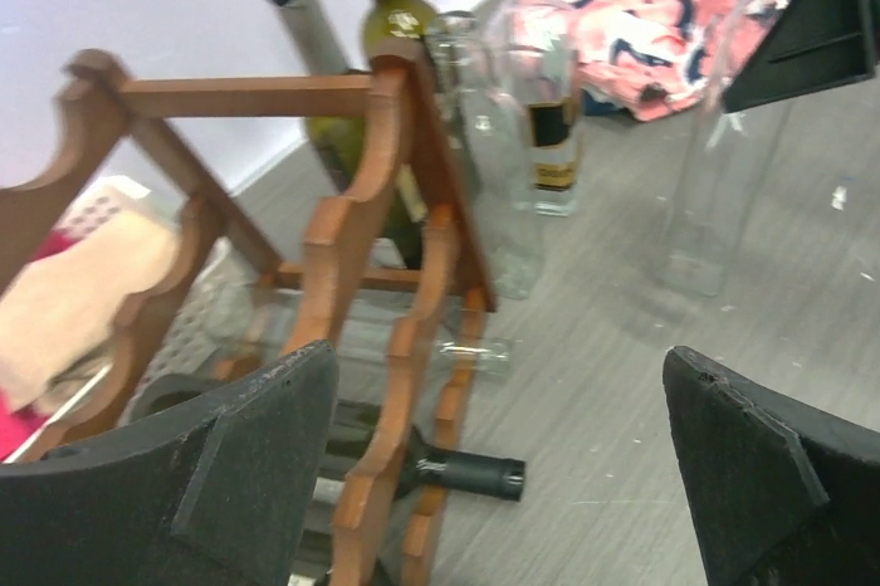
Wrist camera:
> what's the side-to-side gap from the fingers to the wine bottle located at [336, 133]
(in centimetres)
left 11.7 centimeters
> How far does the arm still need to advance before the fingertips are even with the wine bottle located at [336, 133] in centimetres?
about 24.4 centimeters
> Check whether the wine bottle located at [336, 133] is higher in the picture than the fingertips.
yes
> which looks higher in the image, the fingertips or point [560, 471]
the fingertips
